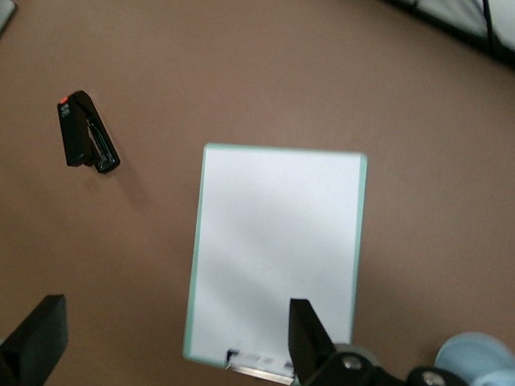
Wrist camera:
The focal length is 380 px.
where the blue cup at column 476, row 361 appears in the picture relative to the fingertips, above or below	below
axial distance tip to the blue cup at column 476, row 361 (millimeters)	199
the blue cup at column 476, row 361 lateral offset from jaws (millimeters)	288 to the right
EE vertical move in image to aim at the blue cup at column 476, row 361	down
